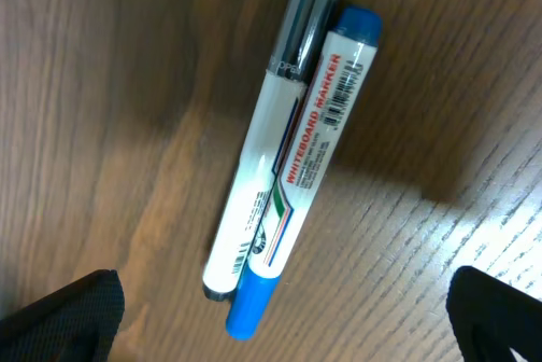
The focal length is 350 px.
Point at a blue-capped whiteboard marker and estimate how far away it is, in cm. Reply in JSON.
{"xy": [350, 49], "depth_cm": 10.4}
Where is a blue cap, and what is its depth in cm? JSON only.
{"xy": [359, 26], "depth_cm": 10.3}
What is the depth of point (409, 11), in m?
0.107
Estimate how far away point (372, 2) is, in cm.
11.0
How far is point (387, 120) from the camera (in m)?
0.119
